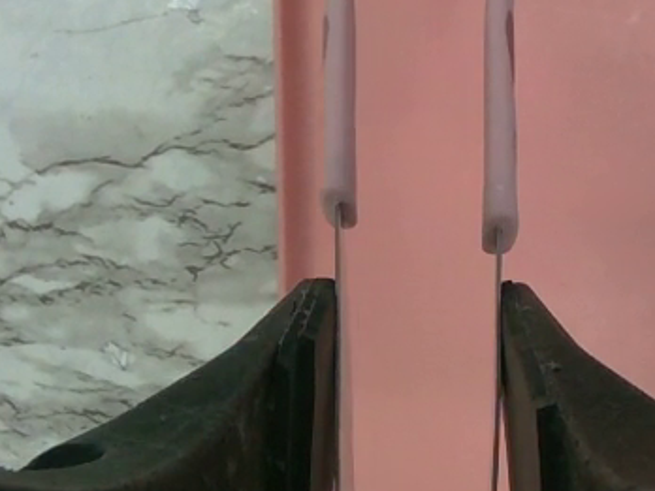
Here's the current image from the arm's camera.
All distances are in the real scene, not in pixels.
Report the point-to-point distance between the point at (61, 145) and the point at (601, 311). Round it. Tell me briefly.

Approximately 8 inches.

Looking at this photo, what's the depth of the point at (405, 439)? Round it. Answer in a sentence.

Its depth is about 12 inches.

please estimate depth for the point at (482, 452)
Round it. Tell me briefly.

Around 12 inches.

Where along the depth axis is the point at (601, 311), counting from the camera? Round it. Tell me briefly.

About 11 inches.

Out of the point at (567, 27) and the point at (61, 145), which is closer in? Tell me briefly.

Going with the point at (567, 27).

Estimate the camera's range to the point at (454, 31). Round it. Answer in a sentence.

It's 10 inches away.

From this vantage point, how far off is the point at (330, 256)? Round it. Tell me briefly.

11 inches, roughly.

